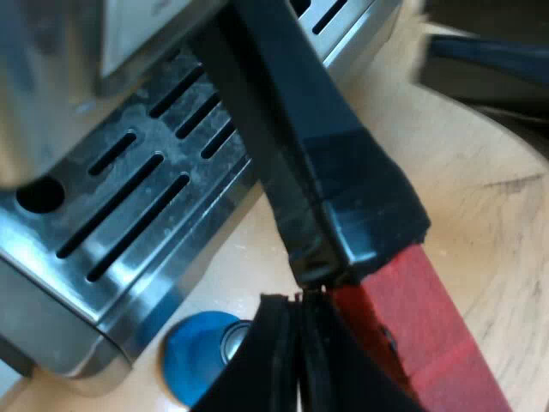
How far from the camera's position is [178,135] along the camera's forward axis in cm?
25.3

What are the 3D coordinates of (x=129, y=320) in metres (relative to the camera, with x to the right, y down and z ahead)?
(-0.065, 0.043, 0.224)

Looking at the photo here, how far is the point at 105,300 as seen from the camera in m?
0.216

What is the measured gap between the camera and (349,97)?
14.77 inches

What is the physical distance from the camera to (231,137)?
263mm

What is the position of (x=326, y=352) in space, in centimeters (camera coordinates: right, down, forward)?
(0.8, 2.3, 8.9)

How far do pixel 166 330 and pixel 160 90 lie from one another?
0.402ft

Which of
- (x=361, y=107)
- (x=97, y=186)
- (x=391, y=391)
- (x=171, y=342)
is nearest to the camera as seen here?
(x=391, y=391)

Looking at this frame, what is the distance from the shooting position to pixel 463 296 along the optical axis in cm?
35.4

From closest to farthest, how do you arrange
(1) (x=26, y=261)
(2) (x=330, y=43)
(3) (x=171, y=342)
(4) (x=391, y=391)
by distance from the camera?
(4) (x=391, y=391)
(1) (x=26, y=261)
(3) (x=171, y=342)
(2) (x=330, y=43)

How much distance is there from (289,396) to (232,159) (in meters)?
0.189

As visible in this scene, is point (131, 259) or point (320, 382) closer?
point (320, 382)

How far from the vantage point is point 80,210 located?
22.3cm

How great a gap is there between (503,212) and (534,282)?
0.056 metres

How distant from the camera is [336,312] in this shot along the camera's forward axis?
0.105 meters

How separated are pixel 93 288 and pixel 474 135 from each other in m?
0.314

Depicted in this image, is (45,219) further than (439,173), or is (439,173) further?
(439,173)

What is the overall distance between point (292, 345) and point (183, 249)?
151mm

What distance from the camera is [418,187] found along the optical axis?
1.218 feet

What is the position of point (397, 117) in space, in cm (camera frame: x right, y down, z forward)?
(8.6, -7.6, 38.6)

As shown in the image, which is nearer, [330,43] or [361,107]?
[330,43]

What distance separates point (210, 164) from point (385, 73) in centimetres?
20.0

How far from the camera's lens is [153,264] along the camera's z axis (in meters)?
0.230
